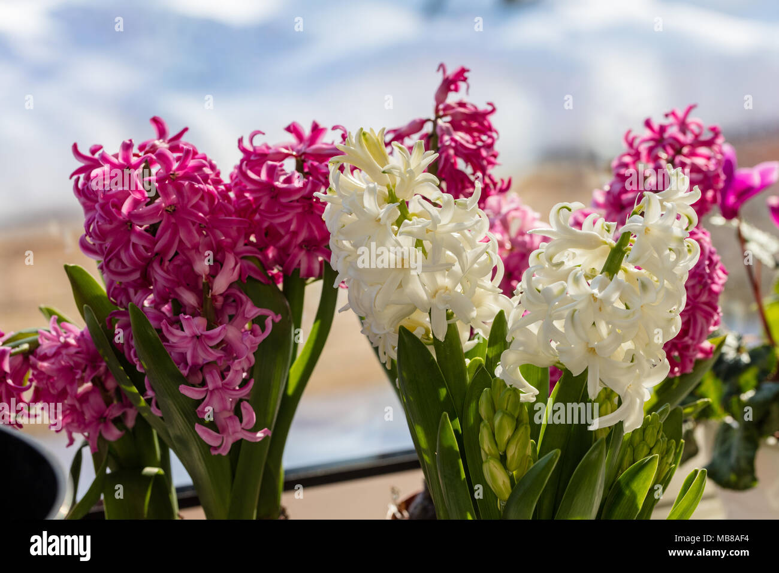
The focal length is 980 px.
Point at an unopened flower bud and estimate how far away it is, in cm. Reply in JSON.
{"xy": [519, 449], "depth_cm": 39.8}
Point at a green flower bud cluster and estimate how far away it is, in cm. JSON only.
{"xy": [504, 437], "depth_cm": 39.6}
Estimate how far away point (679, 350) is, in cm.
49.0
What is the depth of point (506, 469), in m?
0.403
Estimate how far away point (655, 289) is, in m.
0.364
